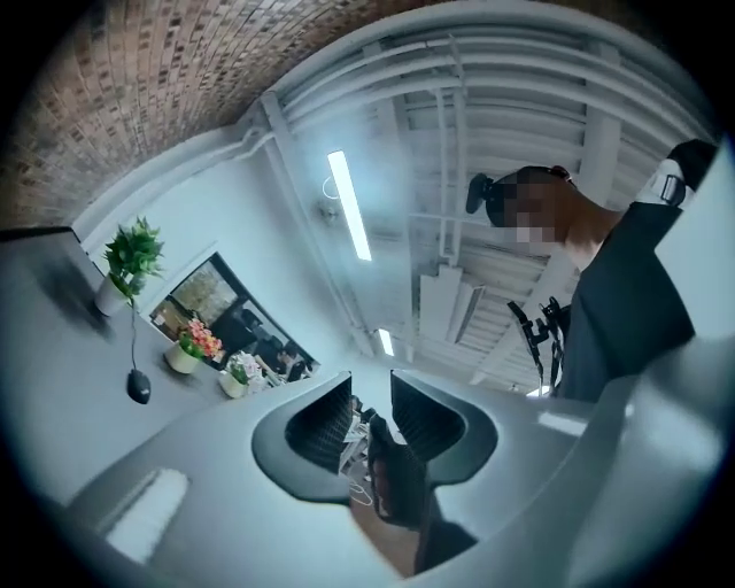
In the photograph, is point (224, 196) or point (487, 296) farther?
point (487, 296)

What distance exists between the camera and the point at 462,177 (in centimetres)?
119.6

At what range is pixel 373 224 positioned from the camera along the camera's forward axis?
7.839ft

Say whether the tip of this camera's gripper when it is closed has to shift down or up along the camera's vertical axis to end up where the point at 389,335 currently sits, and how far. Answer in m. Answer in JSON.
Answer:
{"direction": "down", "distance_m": 0.876}

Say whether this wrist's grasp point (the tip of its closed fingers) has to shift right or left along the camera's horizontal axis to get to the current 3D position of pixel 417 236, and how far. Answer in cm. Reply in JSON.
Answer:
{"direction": "right", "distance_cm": 63.1}

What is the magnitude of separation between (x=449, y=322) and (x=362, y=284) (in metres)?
1.773

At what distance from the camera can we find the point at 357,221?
174.7 centimetres

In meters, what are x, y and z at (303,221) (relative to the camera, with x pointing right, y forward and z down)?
(-0.932, 2.310, -1.013)

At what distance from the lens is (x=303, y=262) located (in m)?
3.152

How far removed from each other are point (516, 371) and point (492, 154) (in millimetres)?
3790

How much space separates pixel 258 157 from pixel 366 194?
1.639m

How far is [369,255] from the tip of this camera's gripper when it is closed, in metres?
1.995

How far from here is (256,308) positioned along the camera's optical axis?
9.195 ft

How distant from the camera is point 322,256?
8.883 ft

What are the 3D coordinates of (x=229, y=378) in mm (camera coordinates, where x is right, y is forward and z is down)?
(-663, 642, 416)

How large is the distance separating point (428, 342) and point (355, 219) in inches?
130.32

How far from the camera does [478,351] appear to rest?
3.149m

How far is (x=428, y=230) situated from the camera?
6.660 ft

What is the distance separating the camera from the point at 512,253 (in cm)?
165.0

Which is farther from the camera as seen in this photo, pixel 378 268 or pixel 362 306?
pixel 362 306

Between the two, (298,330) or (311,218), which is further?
(298,330)

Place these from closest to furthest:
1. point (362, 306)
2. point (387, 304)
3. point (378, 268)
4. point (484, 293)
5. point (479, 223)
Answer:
1. point (479, 223)
2. point (484, 293)
3. point (378, 268)
4. point (387, 304)
5. point (362, 306)

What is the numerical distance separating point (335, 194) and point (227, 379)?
2.514 m

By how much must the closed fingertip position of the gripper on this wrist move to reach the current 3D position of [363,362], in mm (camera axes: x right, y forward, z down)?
(-157, 4771, 2041)

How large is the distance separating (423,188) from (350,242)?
143.7cm

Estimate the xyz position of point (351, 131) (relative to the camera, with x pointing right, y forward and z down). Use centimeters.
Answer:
(-18.7, 154.4, -181.3)

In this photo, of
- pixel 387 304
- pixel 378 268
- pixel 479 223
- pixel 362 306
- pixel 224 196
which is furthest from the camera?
pixel 362 306
